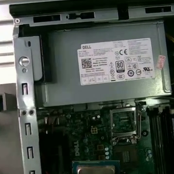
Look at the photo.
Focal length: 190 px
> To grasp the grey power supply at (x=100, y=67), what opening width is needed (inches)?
3.0 in
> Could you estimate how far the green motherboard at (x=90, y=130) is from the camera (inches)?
Maybe 13.3 in.
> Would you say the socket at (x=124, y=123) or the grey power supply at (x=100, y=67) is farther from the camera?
I'd go with the socket.
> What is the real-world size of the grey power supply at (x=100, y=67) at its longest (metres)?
Somewhere around 0.136 m.
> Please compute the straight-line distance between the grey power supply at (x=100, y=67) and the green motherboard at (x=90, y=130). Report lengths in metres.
I'd say 0.162 m.
